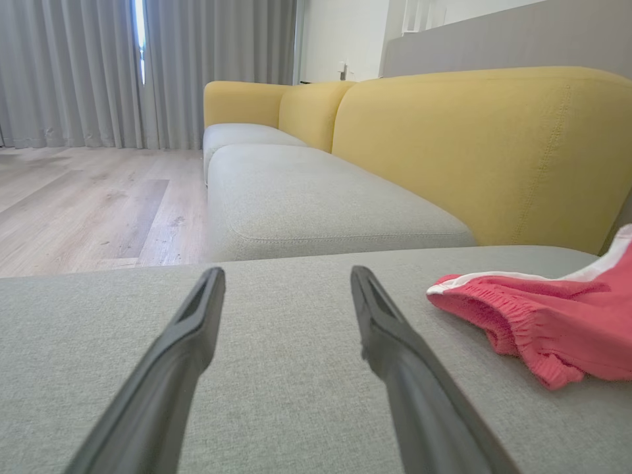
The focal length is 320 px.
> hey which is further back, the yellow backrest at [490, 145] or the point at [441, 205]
The point at [441, 205] sits farther back.
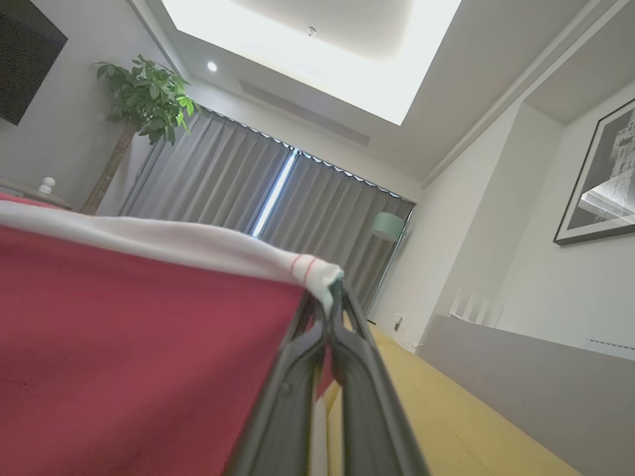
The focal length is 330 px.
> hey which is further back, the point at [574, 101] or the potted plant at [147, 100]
The potted plant at [147, 100] sits farther back.
